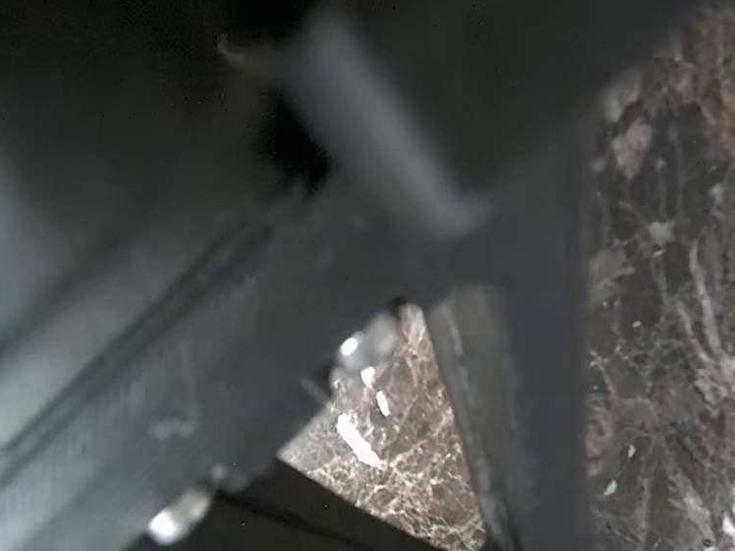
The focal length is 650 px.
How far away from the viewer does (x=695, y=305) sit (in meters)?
0.166

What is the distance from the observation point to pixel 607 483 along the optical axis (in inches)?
7.15

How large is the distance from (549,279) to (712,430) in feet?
0.488

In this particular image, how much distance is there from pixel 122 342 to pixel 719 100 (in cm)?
14.8

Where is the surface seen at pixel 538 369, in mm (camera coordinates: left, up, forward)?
(-16, -8, 60)

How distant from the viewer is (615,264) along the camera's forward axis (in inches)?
6.45

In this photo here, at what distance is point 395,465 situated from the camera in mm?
184

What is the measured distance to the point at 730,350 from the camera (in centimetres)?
16.8

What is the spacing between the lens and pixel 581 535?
2.97 inches

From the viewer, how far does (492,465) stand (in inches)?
2.74

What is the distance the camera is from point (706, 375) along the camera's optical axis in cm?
17.0

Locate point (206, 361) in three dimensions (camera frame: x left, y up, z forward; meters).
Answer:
(0.011, -0.006, 0.046)

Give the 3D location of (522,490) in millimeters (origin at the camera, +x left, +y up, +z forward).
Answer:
(-17, -22, 69)

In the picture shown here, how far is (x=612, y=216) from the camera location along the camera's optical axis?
0.161 meters
